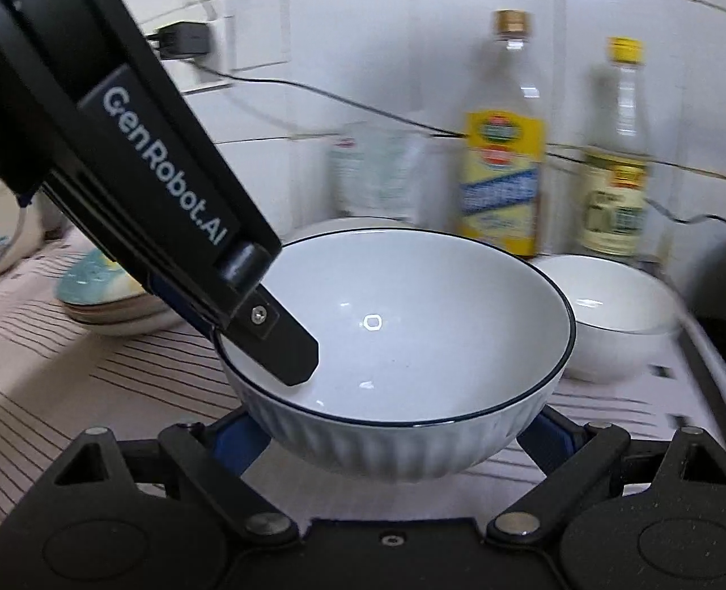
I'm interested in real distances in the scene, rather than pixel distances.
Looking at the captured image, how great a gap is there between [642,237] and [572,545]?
45.8 cm

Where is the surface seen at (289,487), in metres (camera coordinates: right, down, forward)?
(-0.039, 0.097, 0.196)

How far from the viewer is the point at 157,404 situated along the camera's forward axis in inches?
9.92

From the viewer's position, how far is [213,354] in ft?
0.991

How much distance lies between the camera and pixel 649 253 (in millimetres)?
395

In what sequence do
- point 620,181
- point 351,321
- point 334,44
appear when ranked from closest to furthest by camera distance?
point 351,321, point 620,181, point 334,44

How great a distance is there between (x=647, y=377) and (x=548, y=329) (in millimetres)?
208

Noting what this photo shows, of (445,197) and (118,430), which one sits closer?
(118,430)

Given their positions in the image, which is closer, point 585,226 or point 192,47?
point 585,226

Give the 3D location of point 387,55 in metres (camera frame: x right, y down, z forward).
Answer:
(0.022, -0.256, 0.398)

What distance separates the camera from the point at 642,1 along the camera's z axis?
276 mm

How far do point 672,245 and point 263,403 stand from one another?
1.579ft

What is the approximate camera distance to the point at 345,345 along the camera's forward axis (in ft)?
0.511

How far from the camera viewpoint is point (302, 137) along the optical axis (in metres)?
0.472

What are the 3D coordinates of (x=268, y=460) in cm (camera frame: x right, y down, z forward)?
(-5.2, 8.9, 21.2)

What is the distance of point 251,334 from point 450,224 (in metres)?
0.391

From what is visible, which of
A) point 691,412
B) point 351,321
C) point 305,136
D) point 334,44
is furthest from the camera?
point 305,136

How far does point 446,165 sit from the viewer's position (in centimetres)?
43.1

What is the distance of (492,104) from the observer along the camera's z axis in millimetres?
330

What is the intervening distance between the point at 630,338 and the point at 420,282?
0.439 ft

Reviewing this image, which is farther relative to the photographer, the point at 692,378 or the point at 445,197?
the point at 445,197

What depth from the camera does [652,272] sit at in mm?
380

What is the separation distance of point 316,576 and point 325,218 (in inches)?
18.97
